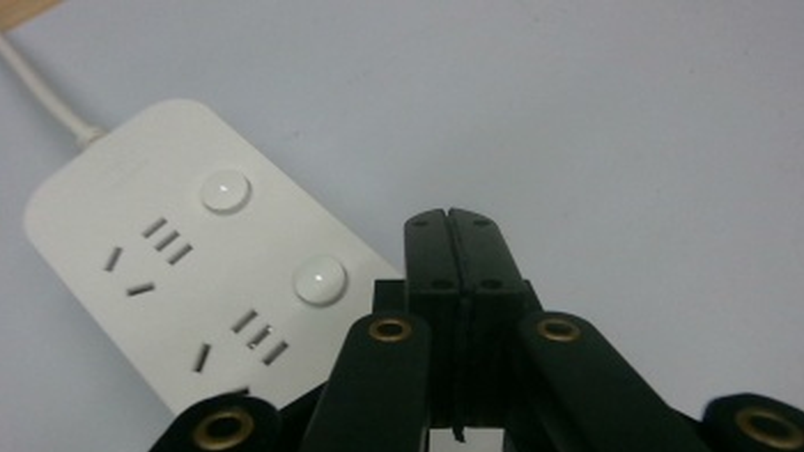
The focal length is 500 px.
- Starting from the centre of the picture, which direction leads toward the power strip, right or left?
- Left
- Bucketing x into two bins where bin 0 is the right half, which does the power strip fall in, column 0 or column 1?
- Column 1
